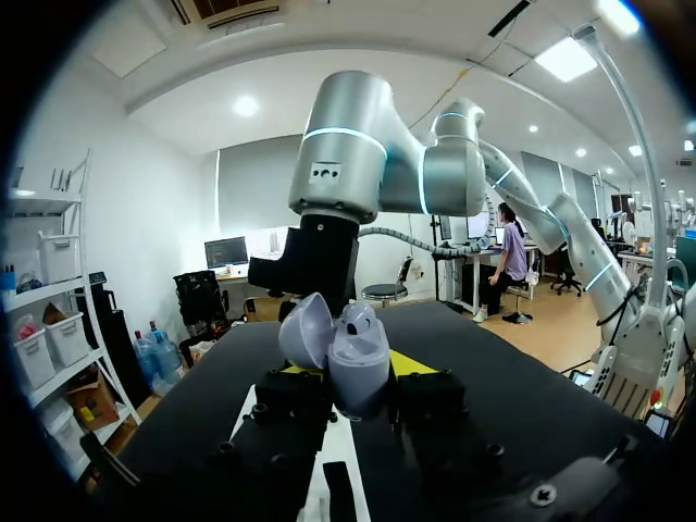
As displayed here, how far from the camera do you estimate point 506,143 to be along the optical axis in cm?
281.3

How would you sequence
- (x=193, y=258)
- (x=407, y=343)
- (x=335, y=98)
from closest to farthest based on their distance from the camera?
(x=335, y=98), (x=407, y=343), (x=193, y=258)

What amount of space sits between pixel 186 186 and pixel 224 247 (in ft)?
3.370

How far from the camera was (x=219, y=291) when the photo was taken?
1.820 metres

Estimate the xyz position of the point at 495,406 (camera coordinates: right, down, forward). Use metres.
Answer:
(0.183, 0.189, 0.224)

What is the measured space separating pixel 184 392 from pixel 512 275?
2413 millimetres

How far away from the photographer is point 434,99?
1.946 m

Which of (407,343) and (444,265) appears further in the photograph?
(444,265)

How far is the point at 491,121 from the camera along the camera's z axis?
87.07 inches

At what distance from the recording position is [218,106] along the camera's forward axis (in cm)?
153.0

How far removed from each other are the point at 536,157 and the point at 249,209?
16.481ft

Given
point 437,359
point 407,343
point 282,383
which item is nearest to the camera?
point 282,383

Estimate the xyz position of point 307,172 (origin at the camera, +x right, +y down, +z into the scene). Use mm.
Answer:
(-48, -87, 199)

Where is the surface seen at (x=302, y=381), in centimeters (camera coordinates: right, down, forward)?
(-2.2, 4.5, 8.0)

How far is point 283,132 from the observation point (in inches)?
99.15

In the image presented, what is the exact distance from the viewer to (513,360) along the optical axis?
0.314 m

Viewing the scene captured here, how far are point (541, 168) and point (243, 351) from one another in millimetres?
5009

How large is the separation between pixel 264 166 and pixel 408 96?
1986 mm

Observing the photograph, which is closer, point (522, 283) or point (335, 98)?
point (335, 98)

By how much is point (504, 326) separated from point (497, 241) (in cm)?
114.1

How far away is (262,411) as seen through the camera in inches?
2.50

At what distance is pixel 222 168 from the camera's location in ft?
8.450

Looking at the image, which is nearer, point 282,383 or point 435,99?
point 282,383
